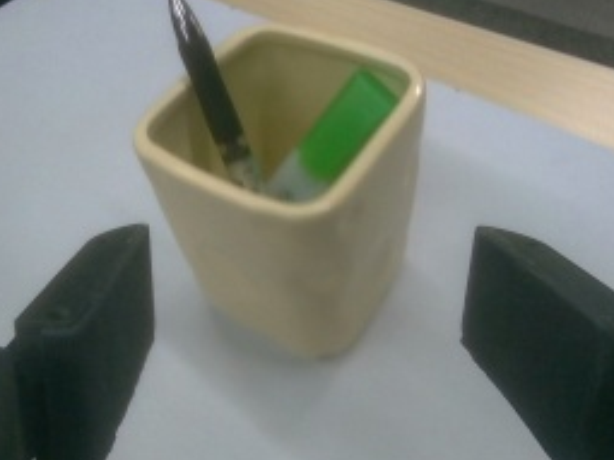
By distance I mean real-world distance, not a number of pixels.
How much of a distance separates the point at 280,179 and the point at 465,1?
157.0 cm

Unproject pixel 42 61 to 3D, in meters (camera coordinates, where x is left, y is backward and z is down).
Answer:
(0.211, -0.397, -0.135)

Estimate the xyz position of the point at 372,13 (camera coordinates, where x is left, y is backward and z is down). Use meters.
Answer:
(-0.053, -0.439, -0.180)

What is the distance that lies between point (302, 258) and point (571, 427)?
0.098 m

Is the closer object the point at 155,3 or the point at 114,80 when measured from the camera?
the point at 114,80

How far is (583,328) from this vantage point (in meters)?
0.073

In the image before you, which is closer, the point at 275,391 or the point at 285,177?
the point at 285,177

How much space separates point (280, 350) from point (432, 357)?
68 mm

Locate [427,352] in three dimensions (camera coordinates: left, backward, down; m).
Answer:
(-0.053, -0.239, 0.055)

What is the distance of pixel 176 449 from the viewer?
0.719ft

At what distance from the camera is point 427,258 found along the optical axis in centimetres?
26.9

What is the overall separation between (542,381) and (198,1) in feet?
1.407

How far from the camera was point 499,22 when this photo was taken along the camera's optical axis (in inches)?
58.41

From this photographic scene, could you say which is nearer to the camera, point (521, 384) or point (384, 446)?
point (521, 384)

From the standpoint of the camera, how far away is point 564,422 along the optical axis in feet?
0.253

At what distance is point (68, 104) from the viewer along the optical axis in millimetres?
362

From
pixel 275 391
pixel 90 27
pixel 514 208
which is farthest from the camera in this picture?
pixel 90 27

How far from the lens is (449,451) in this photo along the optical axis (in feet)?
0.704

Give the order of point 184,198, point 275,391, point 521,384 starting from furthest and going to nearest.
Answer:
point 275,391 → point 184,198 → point 521,384

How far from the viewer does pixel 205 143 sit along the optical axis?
0.206m

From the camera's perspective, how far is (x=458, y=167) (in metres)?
0.304

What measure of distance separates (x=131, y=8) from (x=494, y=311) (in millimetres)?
435

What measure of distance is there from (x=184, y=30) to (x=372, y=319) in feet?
0.498
